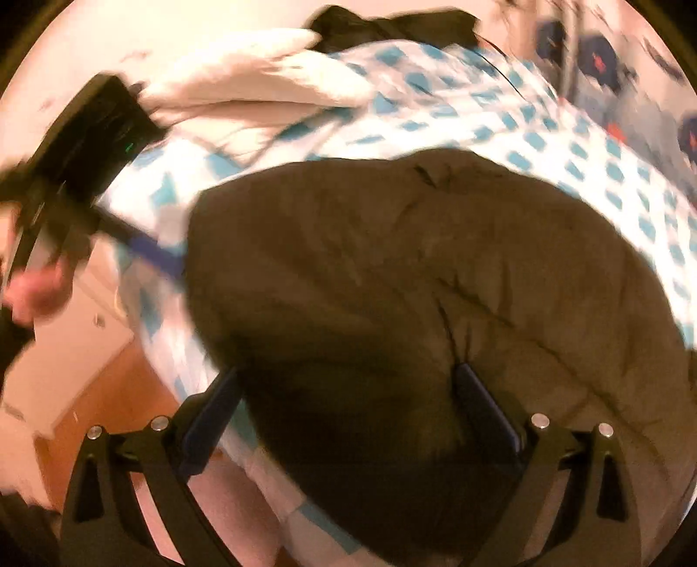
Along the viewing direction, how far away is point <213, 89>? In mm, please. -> 229 mm.
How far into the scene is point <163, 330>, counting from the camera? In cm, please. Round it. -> 23 cm.
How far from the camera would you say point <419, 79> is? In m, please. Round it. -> 0.43 m.
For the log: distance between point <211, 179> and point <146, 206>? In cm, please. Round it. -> 10 cm.
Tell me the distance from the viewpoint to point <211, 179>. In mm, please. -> 324 mm.
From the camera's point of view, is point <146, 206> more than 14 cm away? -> Yep.
